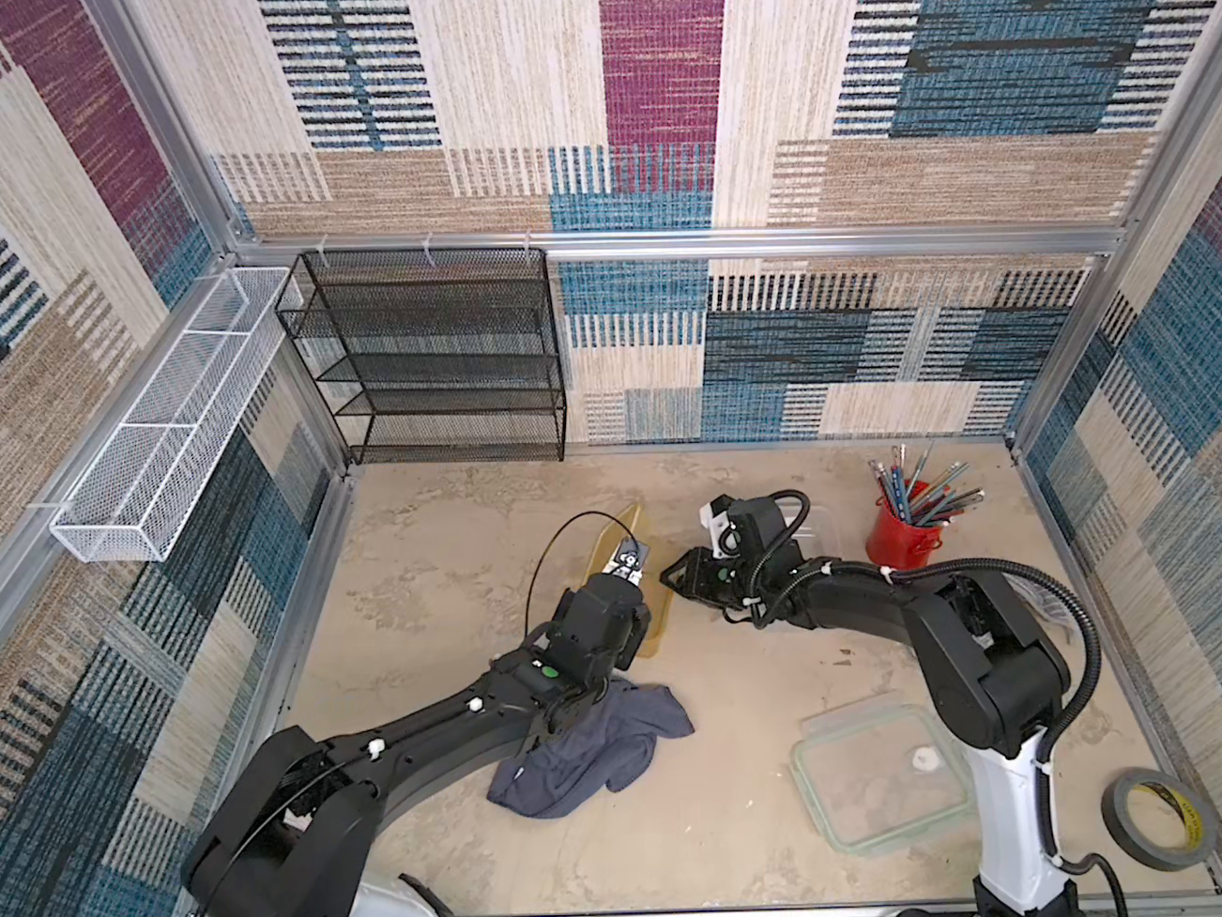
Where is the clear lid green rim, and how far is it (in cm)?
(871, 772), 87.9 cm
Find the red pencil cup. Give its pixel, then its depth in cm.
(896, 542), 103.6 cm
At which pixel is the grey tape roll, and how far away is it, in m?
(1119, 789), 0.837 m
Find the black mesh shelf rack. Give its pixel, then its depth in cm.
(420, 354), 111.7 cm
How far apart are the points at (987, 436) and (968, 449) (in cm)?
5.0
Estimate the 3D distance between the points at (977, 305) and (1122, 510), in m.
0.362
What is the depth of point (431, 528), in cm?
114.0
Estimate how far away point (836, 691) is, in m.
0.952
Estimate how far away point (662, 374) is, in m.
1.163
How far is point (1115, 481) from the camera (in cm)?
102.9
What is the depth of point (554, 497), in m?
1.165
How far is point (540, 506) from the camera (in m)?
1.160
